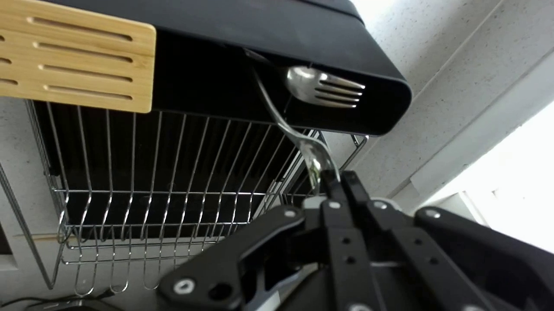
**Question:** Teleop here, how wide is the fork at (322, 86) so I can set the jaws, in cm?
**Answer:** 2.4 cm

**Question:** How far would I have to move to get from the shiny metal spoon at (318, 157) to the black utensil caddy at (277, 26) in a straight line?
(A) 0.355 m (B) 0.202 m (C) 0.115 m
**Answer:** C

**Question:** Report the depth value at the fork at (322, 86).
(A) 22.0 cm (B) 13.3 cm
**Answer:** A

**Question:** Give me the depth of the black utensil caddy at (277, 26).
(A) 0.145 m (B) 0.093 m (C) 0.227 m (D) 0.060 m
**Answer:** C

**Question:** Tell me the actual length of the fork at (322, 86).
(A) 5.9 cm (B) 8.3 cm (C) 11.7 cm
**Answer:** A

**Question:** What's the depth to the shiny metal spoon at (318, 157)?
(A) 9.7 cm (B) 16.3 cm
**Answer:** B

